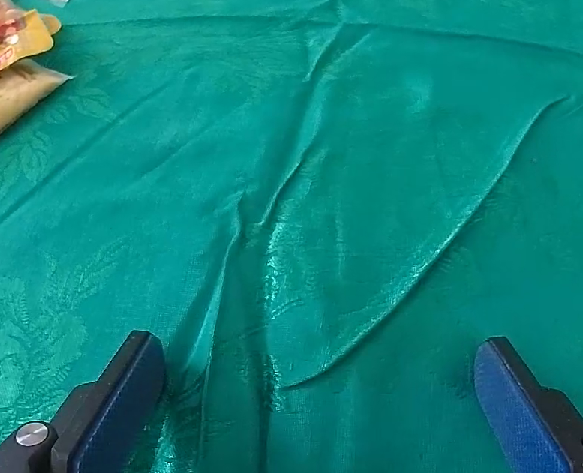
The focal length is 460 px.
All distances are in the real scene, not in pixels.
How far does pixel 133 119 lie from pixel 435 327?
140mm

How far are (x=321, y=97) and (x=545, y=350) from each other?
12.6 centimetres

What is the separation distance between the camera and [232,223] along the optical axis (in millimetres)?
148

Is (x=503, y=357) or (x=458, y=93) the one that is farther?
(x=458, y=93)

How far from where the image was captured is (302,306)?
130 mm

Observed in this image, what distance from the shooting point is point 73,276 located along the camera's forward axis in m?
0.139

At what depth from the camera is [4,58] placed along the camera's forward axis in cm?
18.2

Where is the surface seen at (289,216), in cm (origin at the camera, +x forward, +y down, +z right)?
(14.8, -0.6, -0.1)

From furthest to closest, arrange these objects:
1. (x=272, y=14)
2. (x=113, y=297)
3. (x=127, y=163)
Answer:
(x=272, y=14), (x=127, y=163), (x=113, y=297)

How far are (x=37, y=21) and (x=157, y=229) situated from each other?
6.14 inches

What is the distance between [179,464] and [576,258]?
0.447ft

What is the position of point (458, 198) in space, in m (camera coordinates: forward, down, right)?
(0.150, -0.013, 0.056)

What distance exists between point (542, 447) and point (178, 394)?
8.9 centimetres

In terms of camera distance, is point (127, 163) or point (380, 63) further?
point (380, 63)

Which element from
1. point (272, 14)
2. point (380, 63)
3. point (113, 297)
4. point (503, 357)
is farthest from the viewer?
point (272, 14)

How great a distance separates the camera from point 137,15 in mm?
233

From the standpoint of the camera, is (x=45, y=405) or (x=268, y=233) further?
(x=268, y=233)

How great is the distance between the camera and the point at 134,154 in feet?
0.551

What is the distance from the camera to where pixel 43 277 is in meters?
0.138

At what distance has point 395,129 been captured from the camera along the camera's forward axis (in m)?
0.170

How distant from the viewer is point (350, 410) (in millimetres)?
113

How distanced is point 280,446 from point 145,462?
3.6 cm

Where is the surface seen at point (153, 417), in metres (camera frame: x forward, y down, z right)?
(0.113, 0.048, -0.037)
